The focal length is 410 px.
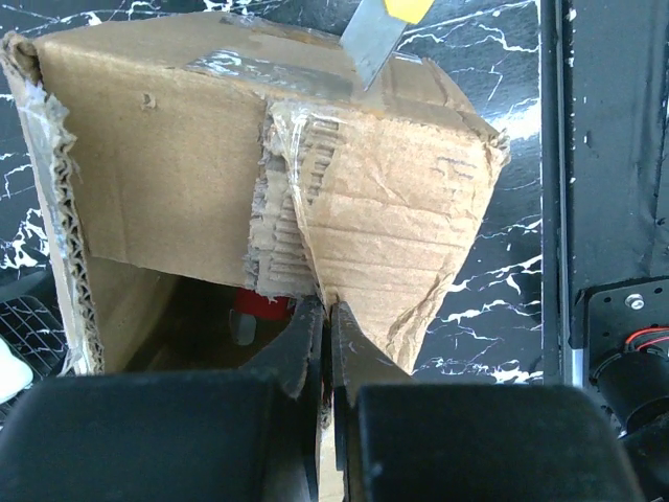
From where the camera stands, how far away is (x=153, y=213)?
0.440ft

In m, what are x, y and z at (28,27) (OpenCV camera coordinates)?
(-0.214, -0.158, 0.282)

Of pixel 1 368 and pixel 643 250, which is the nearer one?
pixel 643 250

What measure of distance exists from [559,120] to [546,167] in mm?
35

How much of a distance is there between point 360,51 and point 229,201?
6.1cm

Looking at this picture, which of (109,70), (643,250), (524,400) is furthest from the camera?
(643,250)

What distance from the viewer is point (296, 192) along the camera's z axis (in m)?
0.124

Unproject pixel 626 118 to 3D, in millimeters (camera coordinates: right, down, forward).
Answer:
(205, -96, 284)

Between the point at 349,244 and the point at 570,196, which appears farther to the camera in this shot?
the point at 570,196

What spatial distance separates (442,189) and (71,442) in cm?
11.5

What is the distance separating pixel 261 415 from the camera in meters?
0.035

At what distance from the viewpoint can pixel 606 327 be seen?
0.364 m

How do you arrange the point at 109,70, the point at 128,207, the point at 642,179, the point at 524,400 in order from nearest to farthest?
the point at 524,400, the point at 109,70, the point at 128,207, the point at 642,179

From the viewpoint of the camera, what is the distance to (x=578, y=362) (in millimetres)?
400

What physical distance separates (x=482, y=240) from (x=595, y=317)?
0.130 metres

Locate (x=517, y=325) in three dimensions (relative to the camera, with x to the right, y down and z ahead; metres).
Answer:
(0.172, 0.067, 0.383)

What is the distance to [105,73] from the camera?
111mm

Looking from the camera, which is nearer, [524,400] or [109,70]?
[524,400]

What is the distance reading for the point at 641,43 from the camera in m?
0.261

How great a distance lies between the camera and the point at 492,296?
1.210ft

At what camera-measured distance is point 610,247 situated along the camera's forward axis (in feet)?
1.093

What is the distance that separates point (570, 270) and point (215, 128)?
0.334m

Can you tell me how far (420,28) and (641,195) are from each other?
0.211 metres
